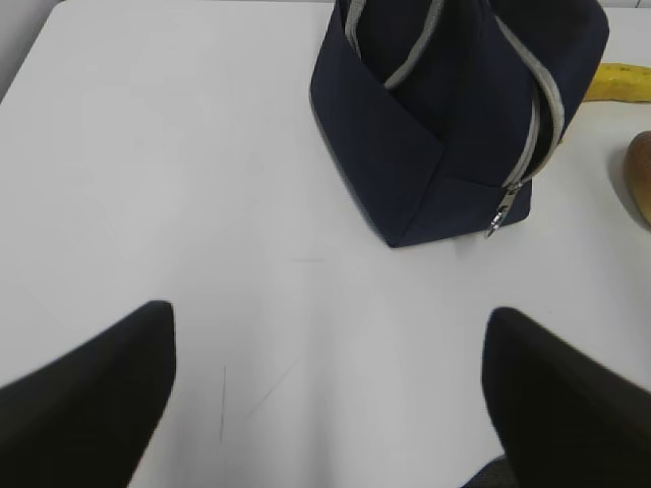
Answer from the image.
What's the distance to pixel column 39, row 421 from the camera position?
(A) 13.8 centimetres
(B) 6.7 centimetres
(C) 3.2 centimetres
B
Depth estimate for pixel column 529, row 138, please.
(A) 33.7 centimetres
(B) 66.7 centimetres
A
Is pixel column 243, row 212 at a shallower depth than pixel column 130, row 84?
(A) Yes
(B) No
A
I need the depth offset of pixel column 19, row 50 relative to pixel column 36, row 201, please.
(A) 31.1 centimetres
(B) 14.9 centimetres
B
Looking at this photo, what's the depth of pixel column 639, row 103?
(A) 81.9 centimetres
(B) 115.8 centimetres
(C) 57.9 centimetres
C
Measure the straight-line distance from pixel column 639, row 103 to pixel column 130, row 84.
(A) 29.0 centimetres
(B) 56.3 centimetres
B
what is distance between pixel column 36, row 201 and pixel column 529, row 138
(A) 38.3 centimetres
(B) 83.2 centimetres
A
